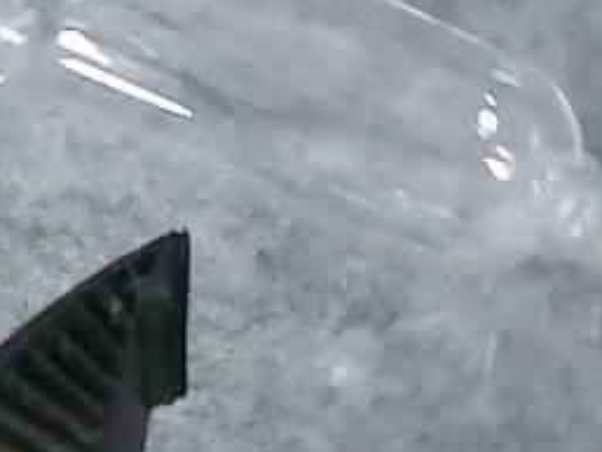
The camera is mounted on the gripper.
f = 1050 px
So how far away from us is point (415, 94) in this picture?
8.4 inches, roughly.
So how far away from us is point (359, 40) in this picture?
8.2 inches, roughly.
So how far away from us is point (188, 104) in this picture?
8.5 inches, roughly.
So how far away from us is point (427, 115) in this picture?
8.5 inches, roughly.
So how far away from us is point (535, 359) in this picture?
9.7 inches, roughly.
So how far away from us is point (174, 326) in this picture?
4.9 inches, roughly.
